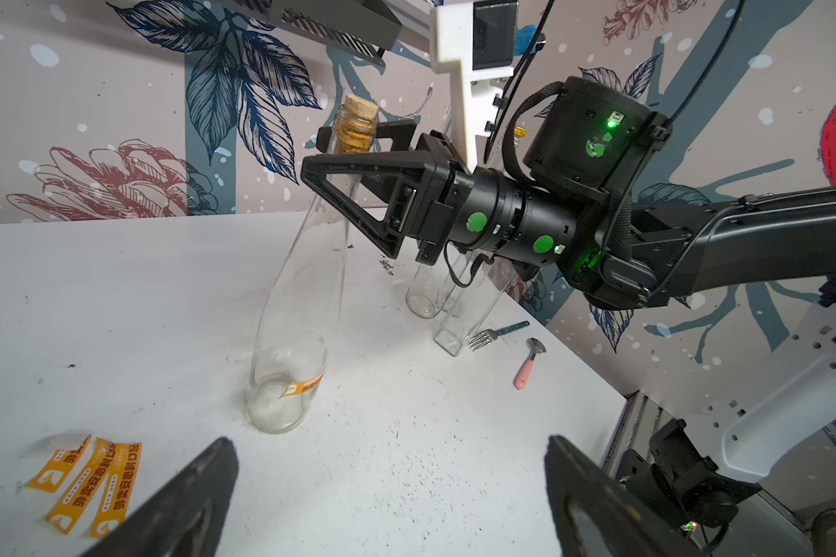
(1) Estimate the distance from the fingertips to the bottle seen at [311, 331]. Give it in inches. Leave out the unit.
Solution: 7.4
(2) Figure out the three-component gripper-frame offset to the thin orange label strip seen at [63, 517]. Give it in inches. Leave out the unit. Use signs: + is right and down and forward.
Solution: [-10.1, 7.3, 3.0]
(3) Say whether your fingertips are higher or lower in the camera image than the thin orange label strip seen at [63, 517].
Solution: higher
